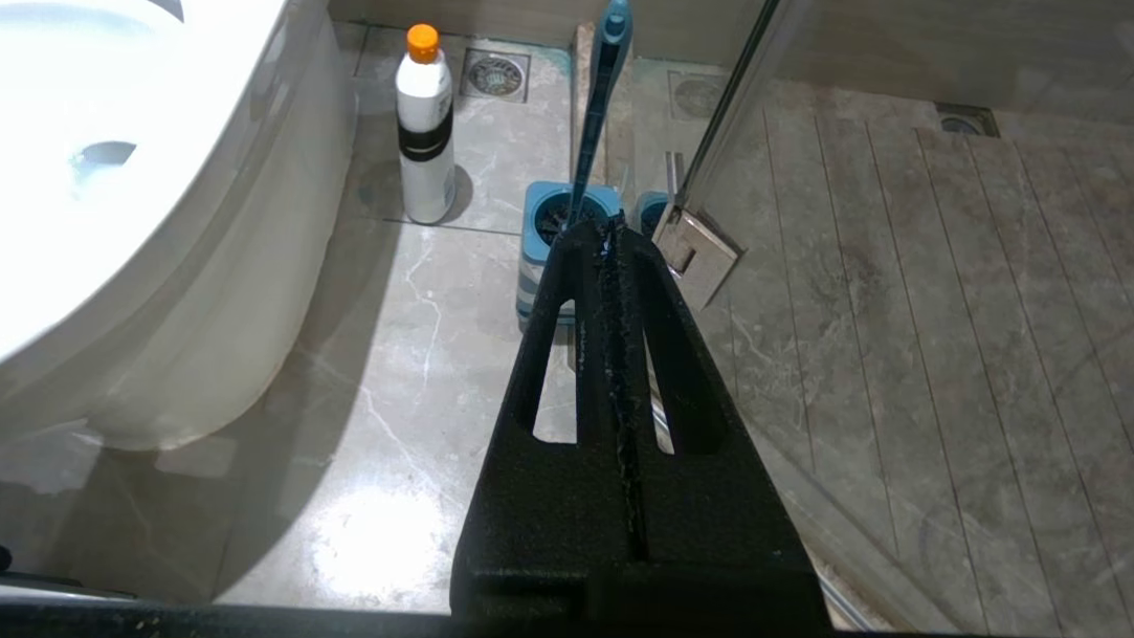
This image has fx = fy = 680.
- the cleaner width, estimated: 0.062 m
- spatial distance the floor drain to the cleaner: 0.320 m
